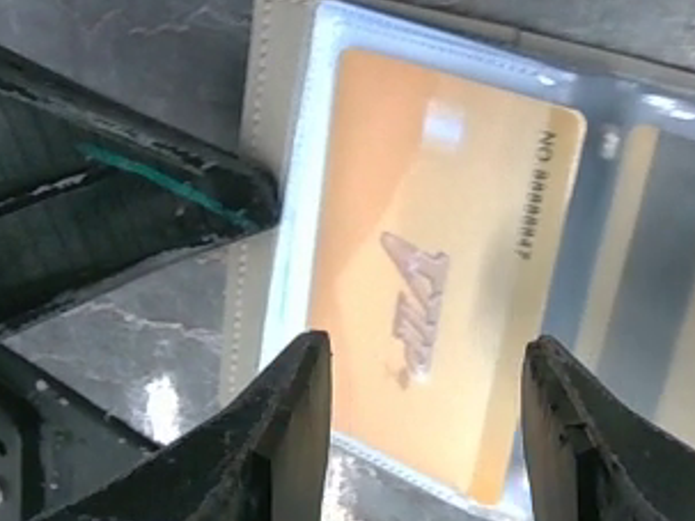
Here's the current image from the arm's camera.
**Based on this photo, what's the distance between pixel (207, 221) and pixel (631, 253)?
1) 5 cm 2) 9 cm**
2

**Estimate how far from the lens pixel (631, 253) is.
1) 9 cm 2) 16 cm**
2

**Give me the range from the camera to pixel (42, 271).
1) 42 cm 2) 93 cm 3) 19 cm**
3

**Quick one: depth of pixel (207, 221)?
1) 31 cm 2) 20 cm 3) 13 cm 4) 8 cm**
2

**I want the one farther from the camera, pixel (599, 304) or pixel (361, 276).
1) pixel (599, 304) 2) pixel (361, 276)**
2

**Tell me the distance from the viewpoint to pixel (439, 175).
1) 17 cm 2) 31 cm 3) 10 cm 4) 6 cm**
1

